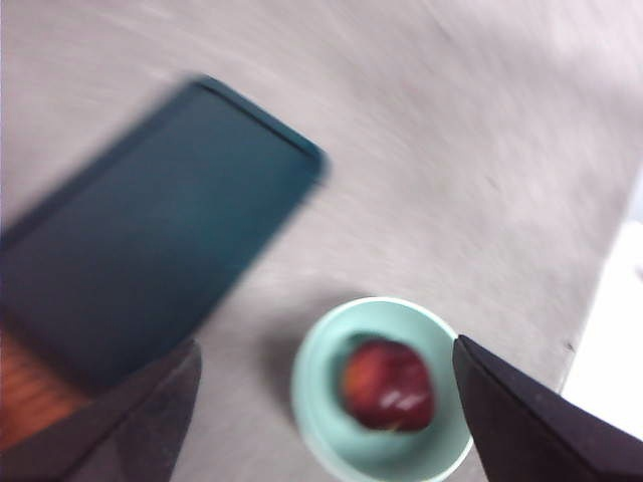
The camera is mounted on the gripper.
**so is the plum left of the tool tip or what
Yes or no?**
no

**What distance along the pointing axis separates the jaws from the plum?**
about 14.2 cm

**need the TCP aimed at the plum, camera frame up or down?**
down

